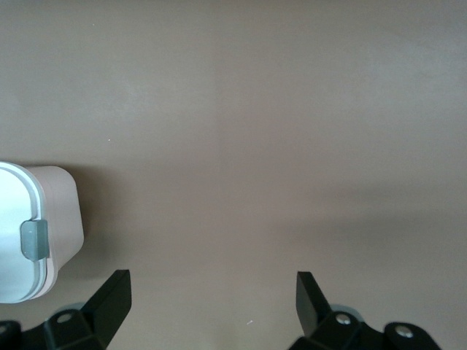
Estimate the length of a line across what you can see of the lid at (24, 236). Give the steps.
Real size ≈ 21.5 cm
Edge pixels: (24, 168), (24, 300)
Size in the image = 300 - 168 = 132 px
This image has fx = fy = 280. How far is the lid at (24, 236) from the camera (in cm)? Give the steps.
Distance = focal length × real size / size in the image = 280 × 21.5 / 132 = 45.6 cm
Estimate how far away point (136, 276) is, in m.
0.61
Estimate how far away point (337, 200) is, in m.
0.56
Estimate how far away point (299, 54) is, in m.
0.52
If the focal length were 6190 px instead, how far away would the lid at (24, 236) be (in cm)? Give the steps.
Distance = focal length × real size / size in the image = 6190 × 21.5 / 132 = 1008.2 cm
